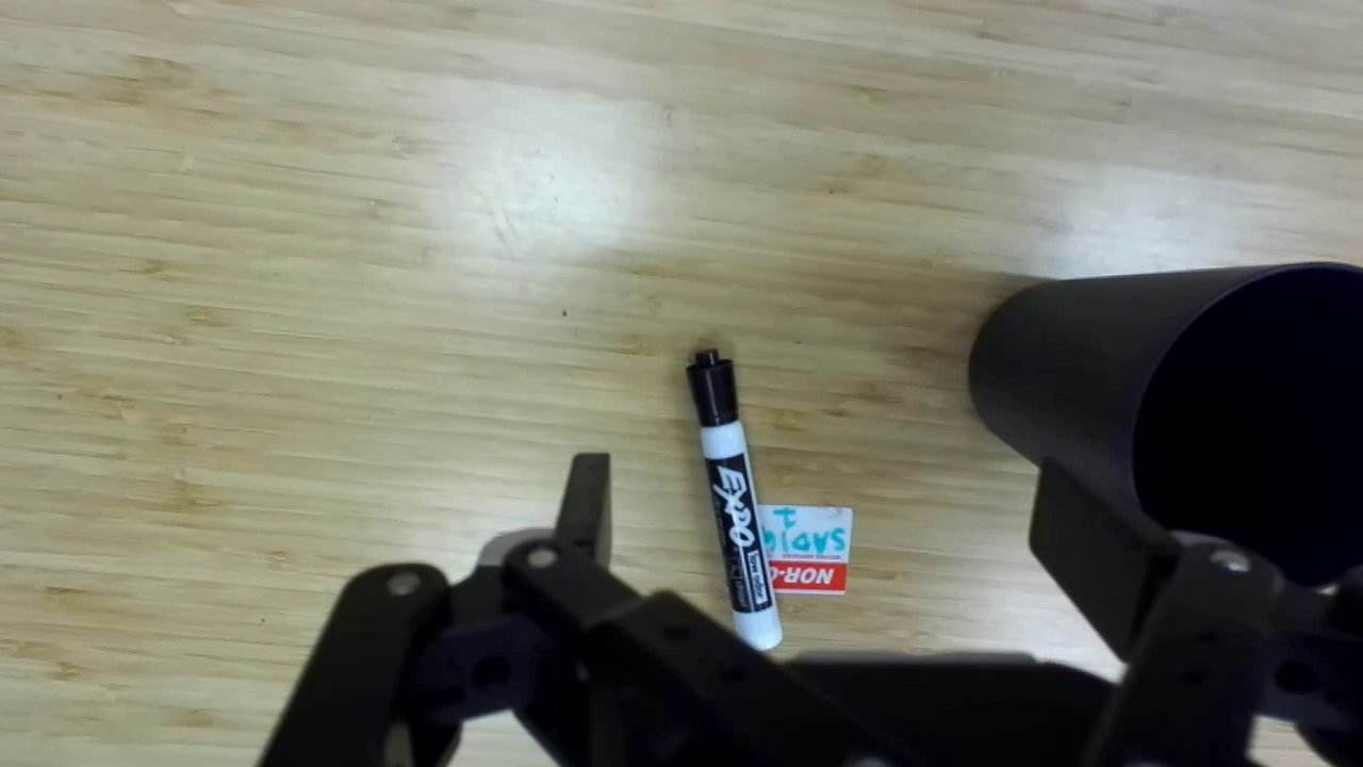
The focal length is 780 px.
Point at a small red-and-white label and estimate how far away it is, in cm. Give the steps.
Position in the image: (817, 540)
Opposite edges: (803, 594), (805, 505)
Apparent size = √((805 − 803)² + (594 − 505)²) = 89 px
Physical size ≈ 3.8 cm
Distance from the camera = focal length × physical size ÷ apparent size = 780 × 3.8 ÷ 89 = 33.3 cm
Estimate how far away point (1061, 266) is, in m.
0.304
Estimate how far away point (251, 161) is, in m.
0.284
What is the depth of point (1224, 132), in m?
0.299
